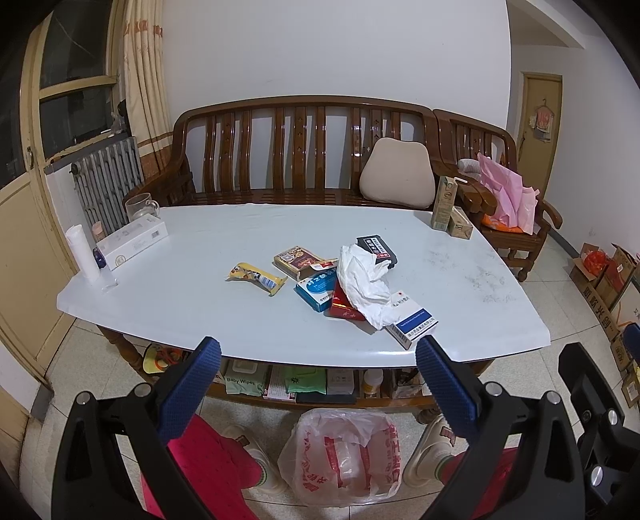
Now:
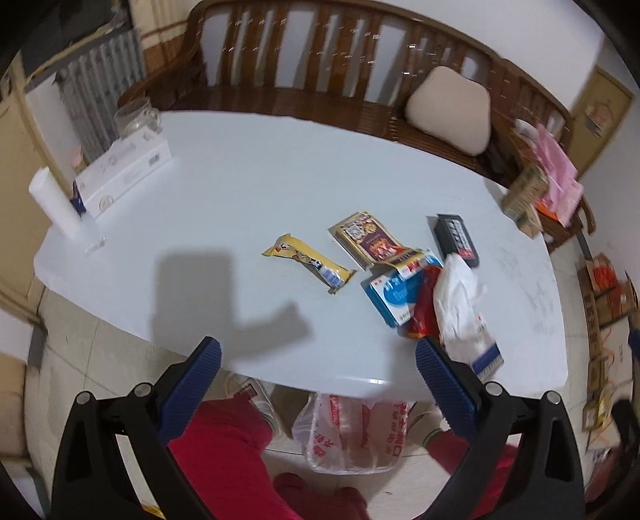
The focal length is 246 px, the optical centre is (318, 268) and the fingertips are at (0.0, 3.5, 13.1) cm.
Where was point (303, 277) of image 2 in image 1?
[251, 290]
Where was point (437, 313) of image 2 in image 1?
[340, 282]
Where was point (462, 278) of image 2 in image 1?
[356, 255]
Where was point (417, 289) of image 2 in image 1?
[334, 281]
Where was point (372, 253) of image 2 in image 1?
[298, 266]
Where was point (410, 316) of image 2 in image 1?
[329, 298]
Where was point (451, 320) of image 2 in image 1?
[350, 282]
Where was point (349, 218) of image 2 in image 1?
[285, 252]
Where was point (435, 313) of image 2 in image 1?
[339, 284]
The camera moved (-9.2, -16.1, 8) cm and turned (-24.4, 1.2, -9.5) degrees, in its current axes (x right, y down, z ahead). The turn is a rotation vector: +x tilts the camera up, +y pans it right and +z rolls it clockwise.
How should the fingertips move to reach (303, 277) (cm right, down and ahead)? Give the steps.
Same point in image 1: (251, 290)
Lens distortion: small
Corrected for the turn = (251, 290) rotated by (24.4, -1.2, 9.5) degrees = (247, 169)
Parallax in y = 169 - 277 = -108 px
Pixels from centre = 169 - 268 = -99 px
Depth = (focal length * move down - pixels from centre * move ahead) / parallax = (246 * (-16.1) - (-99) * 8) / (-108) = (-3960.6 - (-792)) / (-108) = -3168.6 / (-108) = 29.3 cm
Right of the camera = (x - centre x) * depth / focal length = (303 - 318) * 29.3 / 246 = -1.8 cm
Down from the camera = (y - centre y) * depth / focal length = (277 - 268) * 29.3 / 246 = 1.1 cm
Offset = (right, down, depth) - fingertips = (-1.8, 1.1, 29.3) - (0.0, 3.5, 13.1) = (-1.8, -2.4, 16.2) cm
If I closed now, would that point be between the fingertips? no
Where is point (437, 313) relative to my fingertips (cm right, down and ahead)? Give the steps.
Same point in image 1: (340, 282)
Lens distortion: small
Corrected for the turn = (340, 282) rotated by (24.4, -1.2, 9.5) degrees = (342, 177)
Parallax in y = 177 - 313 = -136 px
Pixels from centre = 177 - 268 = -91 px
Depth = (focal length * move down - pixels from centre * move ahead) / parallax = (246 * (-16.1) - (-91) * 8) / (-136) = (-3960.6 - (-728)) / (-136) = -3232.6 / (-136) = 23.8 cm
Right of the camera ≈ 12.7 cm
Down from the camera ≈ 4.7 cm
Offset = (right, down, depth) - fingertips = (12.7, 4.7, 23.8) - (0.0, 3.5, 13.1) = (12.7, 1.2, 10.7) cm
If I closed now, would that point be between the fingertips? no
